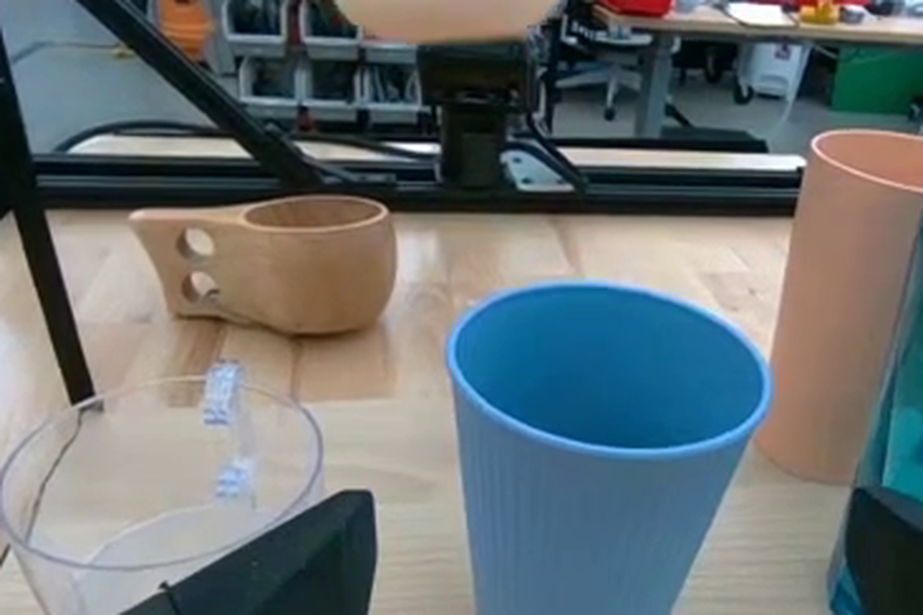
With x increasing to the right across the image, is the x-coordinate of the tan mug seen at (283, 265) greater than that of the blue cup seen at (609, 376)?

no

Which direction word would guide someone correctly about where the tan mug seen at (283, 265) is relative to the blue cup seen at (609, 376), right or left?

left

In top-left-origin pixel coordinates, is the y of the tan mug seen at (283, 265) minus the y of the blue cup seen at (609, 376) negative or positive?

negative

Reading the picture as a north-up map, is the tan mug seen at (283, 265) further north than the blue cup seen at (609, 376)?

yes

